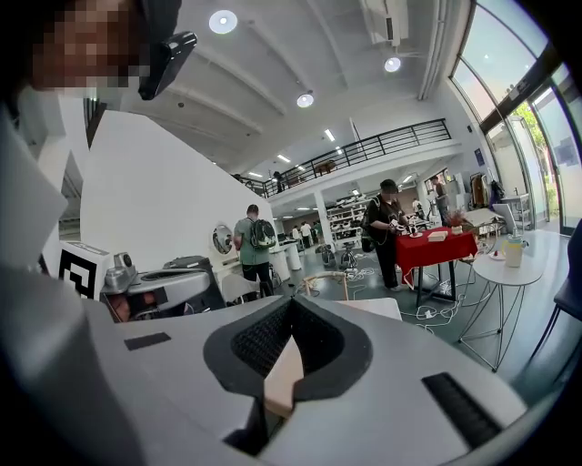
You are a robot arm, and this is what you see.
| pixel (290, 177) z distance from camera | 5.83 m |
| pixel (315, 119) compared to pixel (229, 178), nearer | Pixel (229, 178) |
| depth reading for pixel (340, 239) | 5.09 m |
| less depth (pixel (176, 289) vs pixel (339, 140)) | Pixel (176, 289) |
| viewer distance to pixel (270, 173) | 6.69 m |
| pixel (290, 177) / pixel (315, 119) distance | 2.67 m |
